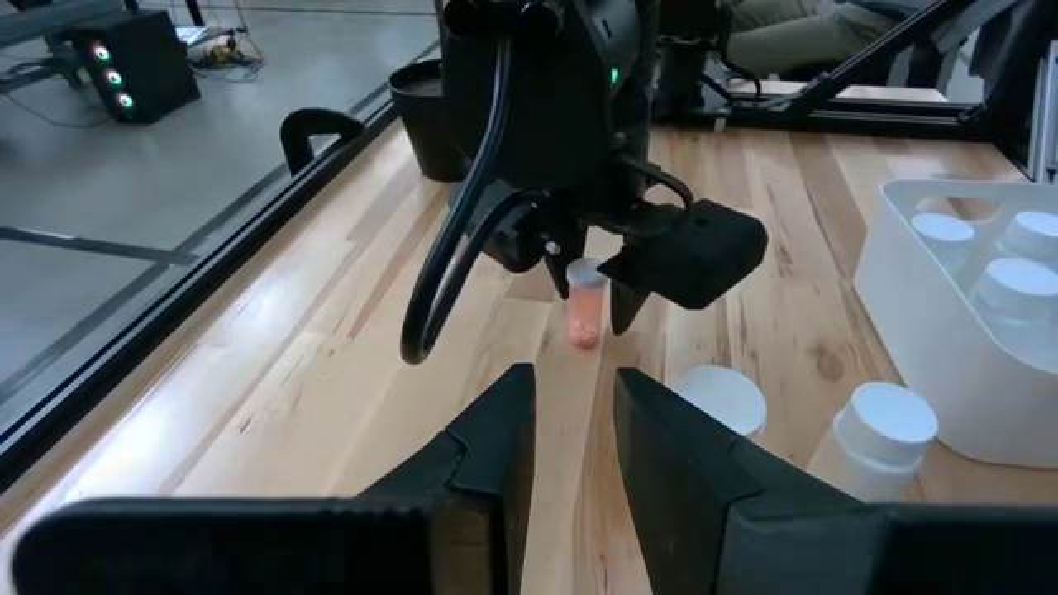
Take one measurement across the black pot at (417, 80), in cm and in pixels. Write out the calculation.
Real size ≈ 13.0 cm
Edges: (411, 64), (445, 180)
Apparent size = √((445 - 411)² + (180 - 64)²) = 121 px
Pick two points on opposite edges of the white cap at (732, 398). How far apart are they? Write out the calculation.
Real size ≈ 4.1 cm
Edges: (692, 372), (765, 421)
Apparent size = √((765 - 692)² + (421 - 372)²) = 88 px
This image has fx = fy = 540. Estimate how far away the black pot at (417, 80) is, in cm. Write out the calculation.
Depth = focal length × real size / apparent size = 540 × 13.0 / 121 = 58.0 cm
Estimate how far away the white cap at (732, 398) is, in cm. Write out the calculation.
Depth = focal length × real size / apparent size = 540 × 4.1 / 88 = 25.2 cm
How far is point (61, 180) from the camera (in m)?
2.418
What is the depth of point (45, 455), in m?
0.318
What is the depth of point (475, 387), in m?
0.353
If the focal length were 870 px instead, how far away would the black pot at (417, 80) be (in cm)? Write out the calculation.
Depth = focal length × real size / apparent size = 870 × 13.0 / 121 = 93.5 cm
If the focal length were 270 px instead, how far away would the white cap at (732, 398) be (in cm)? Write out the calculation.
Depth = focal length × real size / apparent size = 270 × 4.1 / 88 = 12.6 cm
